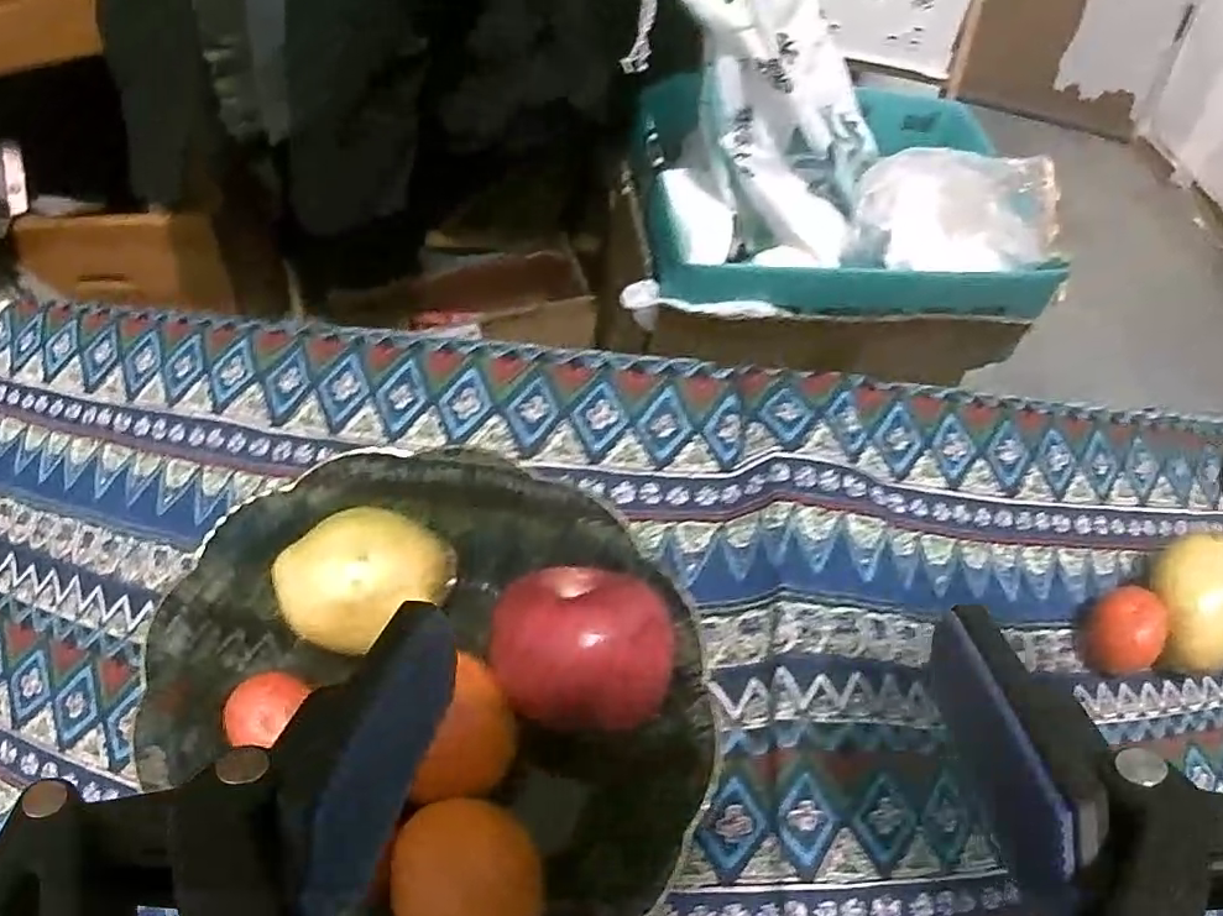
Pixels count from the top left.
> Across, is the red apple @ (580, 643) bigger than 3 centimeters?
Yes
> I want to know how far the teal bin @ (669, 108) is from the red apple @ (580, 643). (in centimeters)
51.7 centimeters
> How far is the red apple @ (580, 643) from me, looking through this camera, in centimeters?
26.8 centimeters
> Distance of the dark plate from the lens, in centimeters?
28.6 centimeters
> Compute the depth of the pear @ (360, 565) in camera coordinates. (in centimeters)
28.4 centimeters
